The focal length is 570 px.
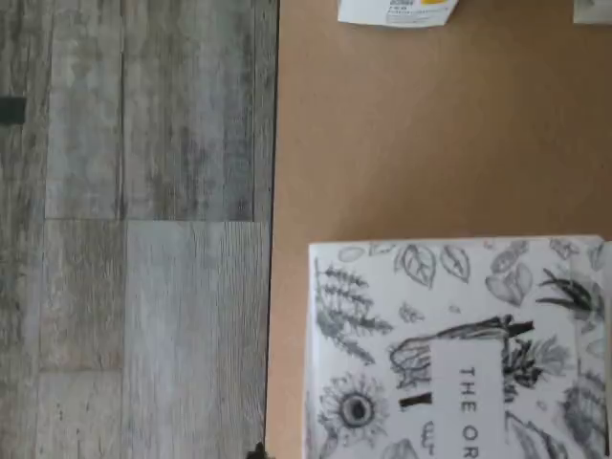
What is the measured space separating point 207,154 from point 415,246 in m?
0.280

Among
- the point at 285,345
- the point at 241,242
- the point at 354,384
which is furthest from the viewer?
the point at 241,242

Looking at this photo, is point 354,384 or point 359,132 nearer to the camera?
point 354,384

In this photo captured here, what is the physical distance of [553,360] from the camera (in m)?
0.119

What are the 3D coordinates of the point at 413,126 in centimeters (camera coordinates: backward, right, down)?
(-31.1, 5.4, -6.1)

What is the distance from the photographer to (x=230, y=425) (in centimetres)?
37.1

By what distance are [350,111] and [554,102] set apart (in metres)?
0.110

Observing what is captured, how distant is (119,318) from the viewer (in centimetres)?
37.3

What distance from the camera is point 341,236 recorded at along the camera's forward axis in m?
0.307

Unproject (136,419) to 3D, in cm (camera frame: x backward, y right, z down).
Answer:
(-36.9, -11.3, 11.4)

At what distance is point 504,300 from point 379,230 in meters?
0.188

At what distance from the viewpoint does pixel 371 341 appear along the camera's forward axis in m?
0.122

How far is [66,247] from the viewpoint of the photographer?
37.6 cm

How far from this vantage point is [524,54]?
315 millimetres

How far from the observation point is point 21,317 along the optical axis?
0.372 metres

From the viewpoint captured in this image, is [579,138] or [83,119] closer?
[579,138]

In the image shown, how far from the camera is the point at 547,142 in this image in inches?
12.30

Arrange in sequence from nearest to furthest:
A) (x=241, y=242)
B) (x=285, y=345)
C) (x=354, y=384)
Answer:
(x=354, y=384), (x=285, y=345), (x=241, y=242)

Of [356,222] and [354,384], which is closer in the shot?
[354,384]

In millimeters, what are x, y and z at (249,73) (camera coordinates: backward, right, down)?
(-387, -44, -112)

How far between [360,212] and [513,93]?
10.5 cm

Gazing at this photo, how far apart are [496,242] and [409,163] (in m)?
0.190
